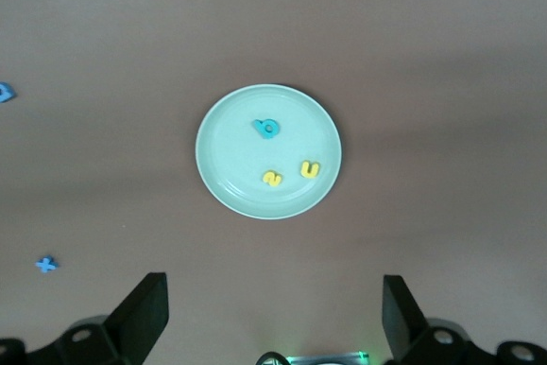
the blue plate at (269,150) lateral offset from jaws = Left: 3.3 centimeters
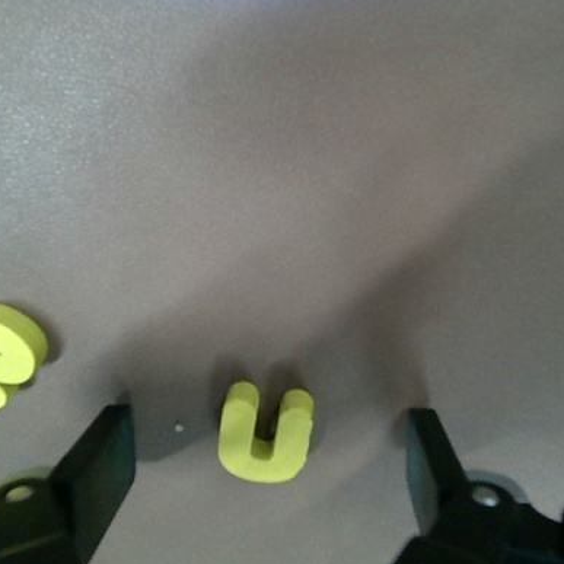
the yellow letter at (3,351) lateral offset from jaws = Left: 6.4 centimeters
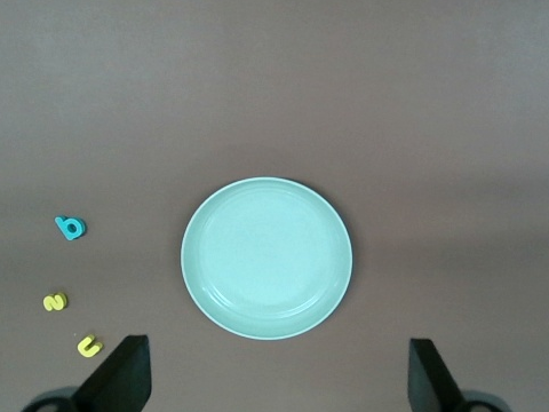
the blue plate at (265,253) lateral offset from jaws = Left: 4.2 centimeters
